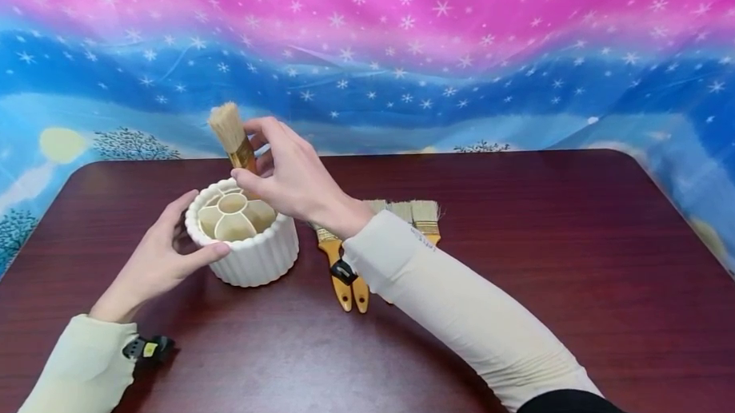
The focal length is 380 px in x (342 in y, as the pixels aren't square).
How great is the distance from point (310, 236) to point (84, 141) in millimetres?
442

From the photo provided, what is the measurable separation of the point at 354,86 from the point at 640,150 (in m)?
0.558

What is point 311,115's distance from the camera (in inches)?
22.22

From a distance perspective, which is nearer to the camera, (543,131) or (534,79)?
(534,79)

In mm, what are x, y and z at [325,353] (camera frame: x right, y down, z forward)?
(-51, 195, 447)

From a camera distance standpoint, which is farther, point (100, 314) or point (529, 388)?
point (100, 314)

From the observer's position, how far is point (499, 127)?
2.181ft

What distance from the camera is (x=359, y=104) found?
1.827ft

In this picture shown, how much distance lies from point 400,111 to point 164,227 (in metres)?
0.371

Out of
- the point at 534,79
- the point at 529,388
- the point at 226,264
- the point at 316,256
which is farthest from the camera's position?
the point at 534,79

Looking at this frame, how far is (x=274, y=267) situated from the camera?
47.7cm

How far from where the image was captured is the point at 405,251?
35.0 cm

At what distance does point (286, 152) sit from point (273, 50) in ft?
0.649

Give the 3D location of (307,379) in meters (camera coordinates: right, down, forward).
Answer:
(-0.069, 0.219, 0.428)

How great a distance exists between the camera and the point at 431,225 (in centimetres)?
57.0

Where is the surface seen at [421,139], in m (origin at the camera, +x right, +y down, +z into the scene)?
(0.092, -0.127, 0.645)

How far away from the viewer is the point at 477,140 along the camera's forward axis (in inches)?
26.93

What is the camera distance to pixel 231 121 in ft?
1.180

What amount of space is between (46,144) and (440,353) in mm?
674

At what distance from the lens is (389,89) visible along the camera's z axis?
0.533 metres

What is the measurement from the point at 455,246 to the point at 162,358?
40.2 cm

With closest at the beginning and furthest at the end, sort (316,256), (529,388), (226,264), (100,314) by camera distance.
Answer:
(529,388)
(100,314)
(226,264)
(316,256)
